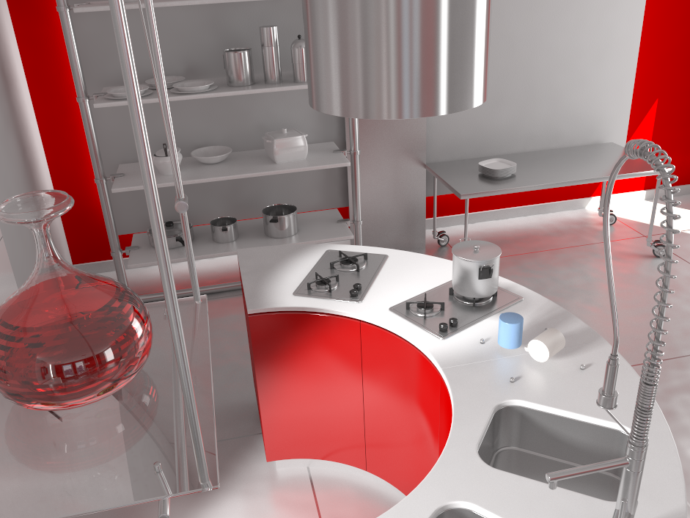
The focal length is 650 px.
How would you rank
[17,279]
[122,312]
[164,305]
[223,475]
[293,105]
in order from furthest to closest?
1. [293,105]
2. [17,279]
3. [223,475]
4. [164,305]
5. [122,312]

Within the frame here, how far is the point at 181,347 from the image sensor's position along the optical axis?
640 millimetres

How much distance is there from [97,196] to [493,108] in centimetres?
300

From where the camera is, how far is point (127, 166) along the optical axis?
14.2 ft

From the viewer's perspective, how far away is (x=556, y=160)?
4.77m

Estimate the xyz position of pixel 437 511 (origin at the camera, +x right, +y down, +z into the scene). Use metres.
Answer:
(0.23, 0.63, 1.63)

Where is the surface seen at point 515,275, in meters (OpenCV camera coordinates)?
(1.22, 0.12, 4.63)

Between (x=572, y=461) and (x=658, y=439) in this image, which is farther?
(x=572, y=461)

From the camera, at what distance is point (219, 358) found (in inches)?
152

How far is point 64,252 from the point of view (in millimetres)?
4748

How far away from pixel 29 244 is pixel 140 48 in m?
1.41

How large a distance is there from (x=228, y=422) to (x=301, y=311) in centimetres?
104

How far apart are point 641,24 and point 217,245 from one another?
11.5 feet

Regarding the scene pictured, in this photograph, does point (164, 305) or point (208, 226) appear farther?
point (208, 226)

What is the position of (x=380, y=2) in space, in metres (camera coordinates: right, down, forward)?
(0.11, -0.77, 1.94)

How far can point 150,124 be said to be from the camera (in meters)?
4.35

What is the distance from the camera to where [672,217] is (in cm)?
118

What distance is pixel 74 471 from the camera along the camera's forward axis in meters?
0.74

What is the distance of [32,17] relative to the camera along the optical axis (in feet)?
13.8

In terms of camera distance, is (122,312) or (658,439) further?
(658,439)

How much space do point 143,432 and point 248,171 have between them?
134 inches

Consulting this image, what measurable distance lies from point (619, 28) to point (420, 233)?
209cm

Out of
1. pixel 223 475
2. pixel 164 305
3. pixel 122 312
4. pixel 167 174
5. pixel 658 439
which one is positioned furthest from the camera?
pixel 167 174
